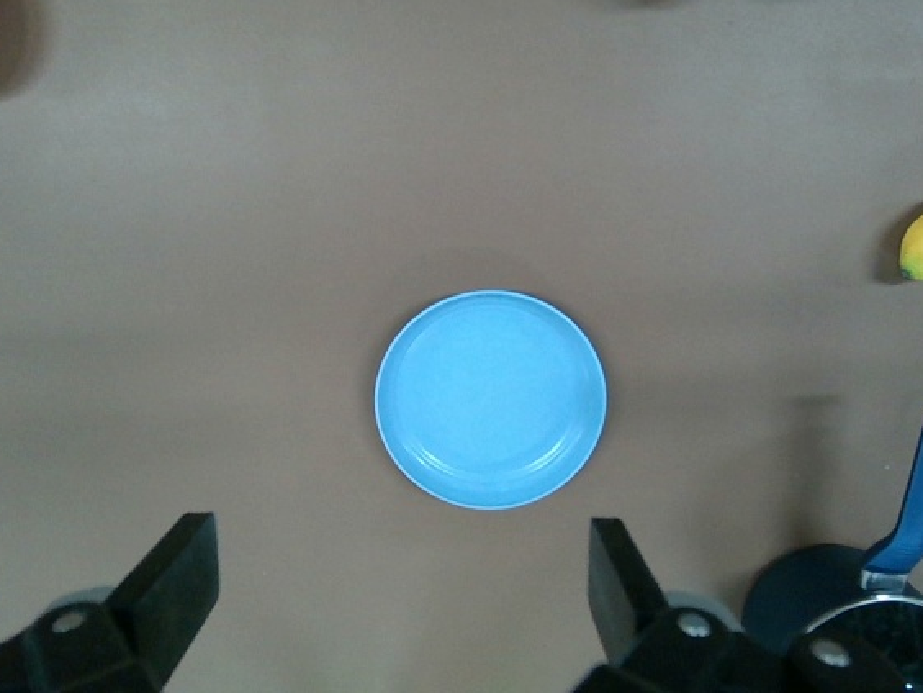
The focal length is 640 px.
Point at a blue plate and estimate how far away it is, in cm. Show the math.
Position in the image: (491, 385)
Edge pixels: (375, 399), (606, 399)
Span in pixels = 606 - 375 = 231 px
Actual span ~ 20.0 cm
Distance from the camera = focal length * actual span / span in pixels = 640 * 20.0 / 231 = 55.4 cm
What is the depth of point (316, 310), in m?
0.552
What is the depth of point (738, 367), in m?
0.558
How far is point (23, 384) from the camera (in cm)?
56.9
